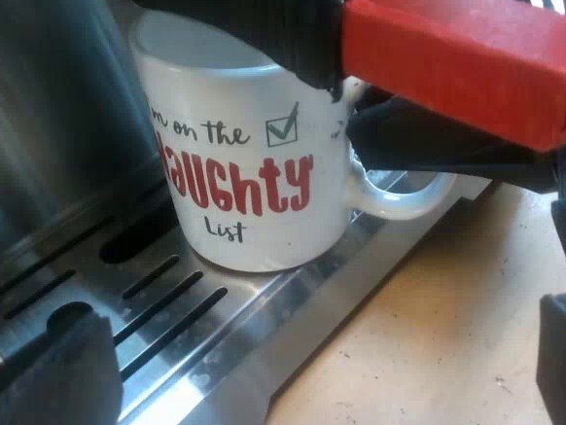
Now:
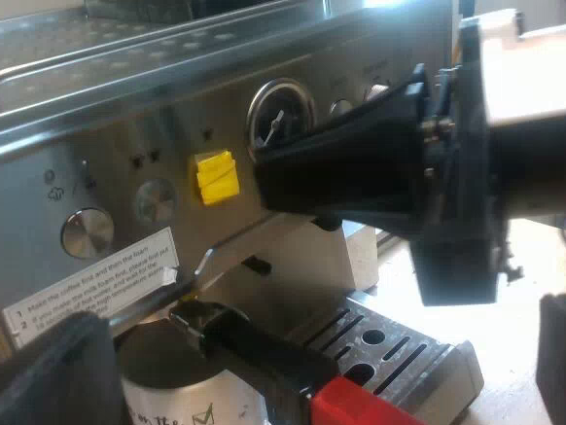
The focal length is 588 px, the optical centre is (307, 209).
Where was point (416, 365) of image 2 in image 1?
hidden
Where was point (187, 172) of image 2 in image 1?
out of view
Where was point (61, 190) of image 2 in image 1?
out of view
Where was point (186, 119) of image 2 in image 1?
out of view
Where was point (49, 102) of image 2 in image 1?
out of view
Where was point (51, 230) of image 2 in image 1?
out of view
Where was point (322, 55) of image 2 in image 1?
out of view
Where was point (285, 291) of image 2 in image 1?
hidden
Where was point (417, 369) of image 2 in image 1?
hidden
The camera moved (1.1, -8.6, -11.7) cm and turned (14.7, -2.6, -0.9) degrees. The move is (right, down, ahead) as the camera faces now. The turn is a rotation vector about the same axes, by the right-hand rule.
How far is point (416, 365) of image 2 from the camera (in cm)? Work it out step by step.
Match in image 1: hidden, so can't triangulate
Depth ≈ 43.5 cm
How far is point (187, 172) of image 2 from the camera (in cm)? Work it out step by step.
Match in image 1: out of view, so can't triangulate
Depth ≈ 24.6 cm
